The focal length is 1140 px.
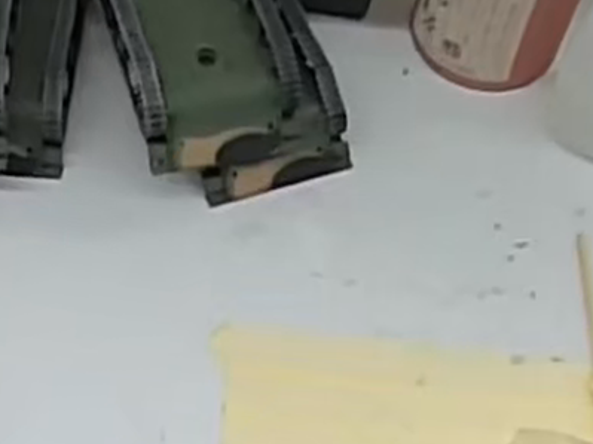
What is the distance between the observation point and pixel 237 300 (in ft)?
0.99

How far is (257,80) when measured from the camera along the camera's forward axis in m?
0.31

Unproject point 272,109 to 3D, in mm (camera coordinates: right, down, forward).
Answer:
(-7, -30, 312)

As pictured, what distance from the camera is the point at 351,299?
0.999 feet

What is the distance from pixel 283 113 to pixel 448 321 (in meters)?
0.07

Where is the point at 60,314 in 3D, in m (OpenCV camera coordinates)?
(-0.063, 0.024, 0.297)

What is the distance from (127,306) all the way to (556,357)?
0.370ft

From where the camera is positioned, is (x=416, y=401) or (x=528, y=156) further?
(x=528, y=156)

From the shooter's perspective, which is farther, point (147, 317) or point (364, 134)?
point (364, 134)

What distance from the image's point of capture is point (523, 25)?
1.058 ft

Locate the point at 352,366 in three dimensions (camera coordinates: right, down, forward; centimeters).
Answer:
(1.5, 3.7, 29.4)

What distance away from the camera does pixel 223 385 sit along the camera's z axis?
0.944 feet

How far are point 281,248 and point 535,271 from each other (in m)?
0.07

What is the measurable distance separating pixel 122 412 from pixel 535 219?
0.416 ft

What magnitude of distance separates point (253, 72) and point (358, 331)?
0.08 m

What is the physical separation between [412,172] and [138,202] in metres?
0.08

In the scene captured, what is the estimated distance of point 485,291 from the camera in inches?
12.19

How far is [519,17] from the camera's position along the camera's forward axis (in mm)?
319

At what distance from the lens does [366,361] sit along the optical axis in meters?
0.29

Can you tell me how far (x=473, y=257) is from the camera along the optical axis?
31.6 centimetres
